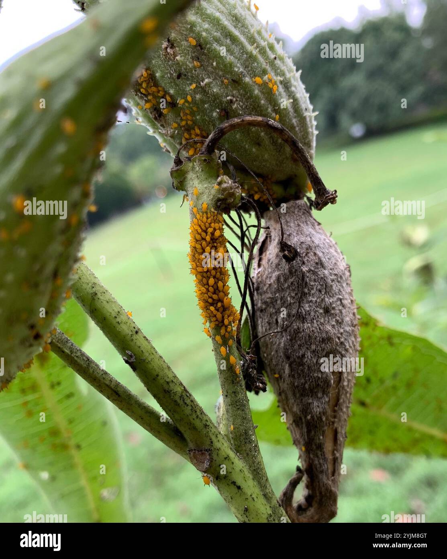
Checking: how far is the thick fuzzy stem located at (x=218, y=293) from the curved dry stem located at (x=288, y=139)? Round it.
~4 centimetres
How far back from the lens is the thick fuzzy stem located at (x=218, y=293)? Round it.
~18 centimetres
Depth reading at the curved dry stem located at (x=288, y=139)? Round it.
~19 centimetres
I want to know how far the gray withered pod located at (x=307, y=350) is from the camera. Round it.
~19 centimetres
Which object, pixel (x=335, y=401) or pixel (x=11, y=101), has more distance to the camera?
Pixel (x=335, y=401)
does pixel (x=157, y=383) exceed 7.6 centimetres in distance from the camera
Yes
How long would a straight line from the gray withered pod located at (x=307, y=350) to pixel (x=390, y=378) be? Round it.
~8 centimetres
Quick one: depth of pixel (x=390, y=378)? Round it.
~26 centimetres
